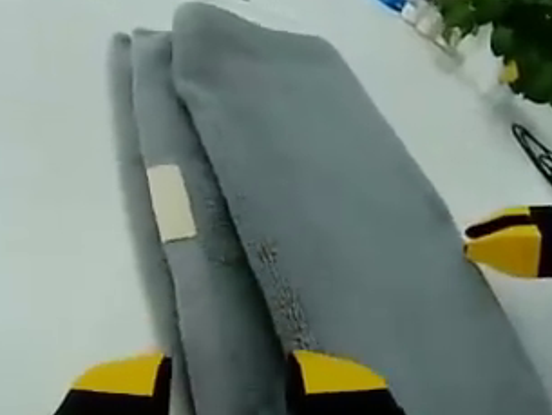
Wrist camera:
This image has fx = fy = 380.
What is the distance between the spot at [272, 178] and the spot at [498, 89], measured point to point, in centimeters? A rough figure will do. I get 69 cm.
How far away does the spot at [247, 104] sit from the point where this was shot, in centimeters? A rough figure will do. The camera is 23 cm from the spot at [247, 104].
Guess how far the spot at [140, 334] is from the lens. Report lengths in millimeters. Close to 135 mm.
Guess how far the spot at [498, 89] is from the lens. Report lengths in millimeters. Looks like 657 mm.
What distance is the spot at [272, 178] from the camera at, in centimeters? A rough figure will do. I'd estimate 19 cm.
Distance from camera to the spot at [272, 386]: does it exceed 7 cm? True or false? true
